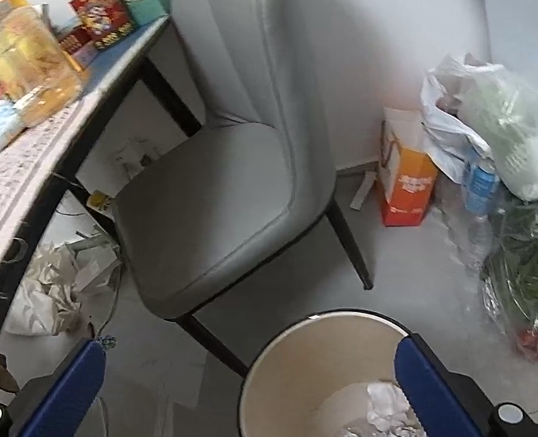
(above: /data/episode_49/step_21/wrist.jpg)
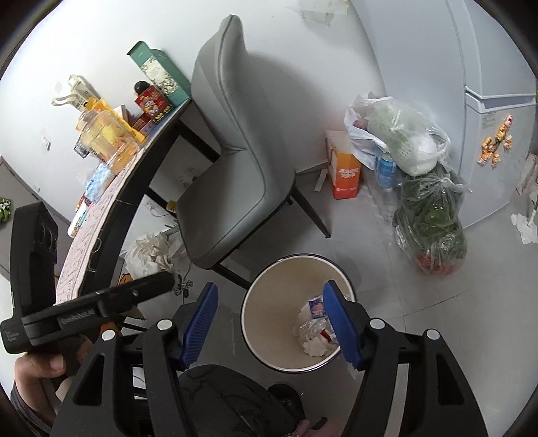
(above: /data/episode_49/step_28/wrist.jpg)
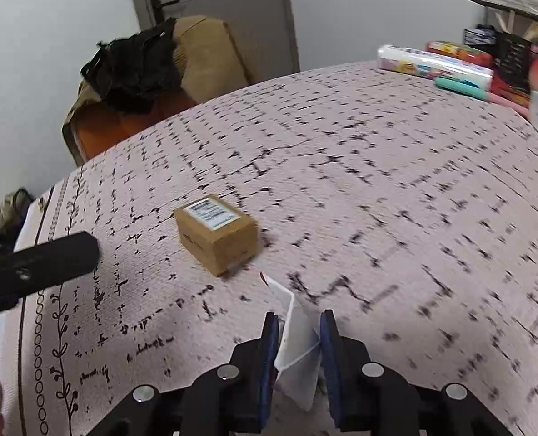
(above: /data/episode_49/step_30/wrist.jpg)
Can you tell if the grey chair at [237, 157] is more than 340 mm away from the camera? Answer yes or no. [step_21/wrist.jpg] Yes.
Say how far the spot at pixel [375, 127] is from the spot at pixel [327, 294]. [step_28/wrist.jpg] 634 mm.
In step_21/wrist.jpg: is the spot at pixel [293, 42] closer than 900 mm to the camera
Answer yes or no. Yes.
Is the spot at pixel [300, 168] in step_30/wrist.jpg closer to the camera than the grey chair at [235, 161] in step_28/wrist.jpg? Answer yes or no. Yes.
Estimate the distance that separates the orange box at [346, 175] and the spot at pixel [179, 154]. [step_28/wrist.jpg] 833 mm.
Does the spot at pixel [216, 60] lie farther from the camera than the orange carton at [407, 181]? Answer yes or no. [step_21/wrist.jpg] No.
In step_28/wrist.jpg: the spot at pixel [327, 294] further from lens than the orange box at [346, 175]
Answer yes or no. No.
